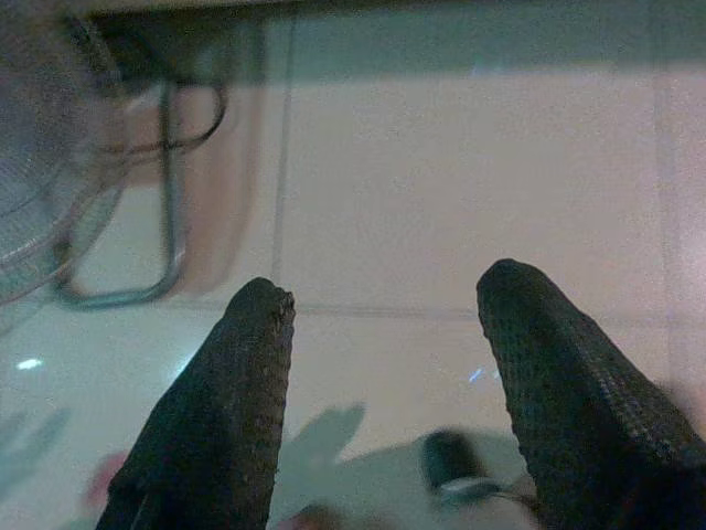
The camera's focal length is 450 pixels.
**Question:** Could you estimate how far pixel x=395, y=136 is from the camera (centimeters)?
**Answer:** It's 71.8 centimeters away.

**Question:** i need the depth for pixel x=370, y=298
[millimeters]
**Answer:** Its depth is about 680 millimeters.

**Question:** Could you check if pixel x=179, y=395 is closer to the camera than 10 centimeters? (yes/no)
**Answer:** yes

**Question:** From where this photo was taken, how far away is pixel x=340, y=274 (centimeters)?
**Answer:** Close to 69.2 centimeters.

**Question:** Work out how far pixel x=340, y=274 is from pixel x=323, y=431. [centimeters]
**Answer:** Approximately 23.3 centimeters.

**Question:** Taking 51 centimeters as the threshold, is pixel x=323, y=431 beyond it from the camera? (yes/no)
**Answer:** yes

